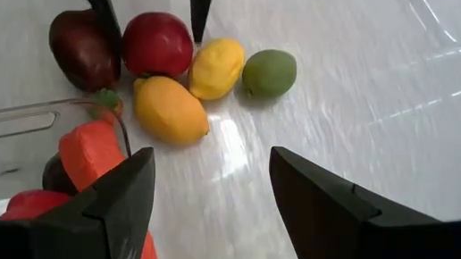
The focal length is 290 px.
From the jaws, how far left or right is the green lime?
(A) 68 mm to the left
(B) 68 mm to the right

(B)

How far to go forward till I'm level with the green lime?
(A) 130 mm
(B) 65 mm
(C) 92 mm
(D) 184 mm

(D)

